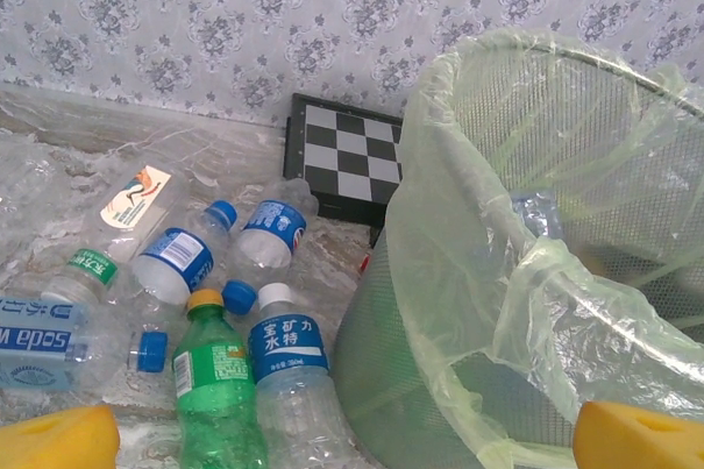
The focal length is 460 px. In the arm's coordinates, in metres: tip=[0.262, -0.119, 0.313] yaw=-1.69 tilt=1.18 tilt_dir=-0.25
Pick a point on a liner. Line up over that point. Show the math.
Liner: pixel (483, 270)
Going straight down, the gripper lands: below the image
Offset right in the image: about 0.063 m
Offset up in the image: about 0.075 m
Image right, in the arm's axes = (cos(yaw), sin(yaw)) = (cos(-1.69), sin(-1.69)) = (-0.119, -0.993)
Image up, in the arm's axes = (-sin(yaw), cos(yaw)) = (0.993, -0.119)
Move = offset right * image right + offset up * image up = 0.063 * (-0.119, -0.993) + 0.075 * (0.993, -0.119) = (0.067, -0.071) m
New position = tip + move = (0.262, -0.119) + (0.067, -0.071) = (0.329, -0.190) m
Length of the move = sqrt(0.067^2 + (-0.071)^2) = 0.098 m
Lined up to begin with (within 0.02 m)? 0.098 >= 0.02, so no
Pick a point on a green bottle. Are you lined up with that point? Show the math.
Green bottle: pixel (215, 410)
Going straight down, the gripper lands: below the image
Offset right in the image: about -0.020 m
Offset up in the image: about 0.096 m
Image right, in the arm's axes = (cos(yaw), sin(yaw)) = (cos(-1.69), sin(-1.69)) = (-0.119, -0.993)
Image up, in the arm's axes = (-sin(yaw), cos(yaw)) = (0.993, -0.119)
Move = offset right * image right + offset up * image up = -0.020 * (-0.119, -0.993) + 0.096 * (0.993, -0.119) = (0.098, 0.008) m
New position = tip + move = (0.262, -0.119) + (0.098, 0.008) = (0.360, -0.111) m
Length of the move = sqrt(0.098^2 + 0.008^2) = 0.098 m
Lined up (within 0.02 m)? 0.098 >= 0.02, so no
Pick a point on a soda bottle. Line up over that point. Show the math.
Soda bottle: pixel (18, 345)
Going straight down, the gripper lands: below the image
Offset right in the image: about -0.160 m
Offset up in the image: about 0.124 m
Image right, in the arm's axes = (cos(yaw), sin(yaw)) = (cos(-1.69), sin(-1.69)) = (-0.119, -0.993)
Image up, in the arm's axes = (-sin(yaw), cos(yaw)) = (0.993, -0.119)
Move = offset right * image right + offset up * image up = -0.160 * (-0.119, -0.993) + 0.124 * (0.993, -0.119) = (0.142, 0.144) m
New position = tip + move = (0.262, -0.119) + (0.142, 0.144) = (0.404, 0.025) m
Length of the move = sqrt(0.142^2 + 0.144^2) = 0.202 m
Lined up to begin with (within 0.02 m)? 0.202 >= 0.02, so no
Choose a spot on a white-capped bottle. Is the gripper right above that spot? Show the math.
White-capped bottle: pixel (290, 375)
Going straight down, the gripper lands: below the image
Offset right in the image: about 0.031 m
Offset up in the image: about 0.128 m
Image right, in the arm's axes = (cos(yaw), sin(yaw)) = (cos(-1.69), sin(-1.69)) = (-0.119, -0.993)
Image up, in the arm's axes = (-sin(yaw), cos(yaw)) = (0.993, -0.119)
Move = offset right * image right + offset up * image up = 0.031 * (-0.119, -0.993) + 0.128 * (0.993, -0.119) = (0.123, -0.046) m
New position = tip + move = (0.262, -0.119) + (0.123, -0.046) = (0.385, -0.165) m
Length of the move = sqrt(0.123^2 + (-0.046)^2) = 0.131 m
Lined up (within 0.02 m)? 0.131 >= 0.02, so no
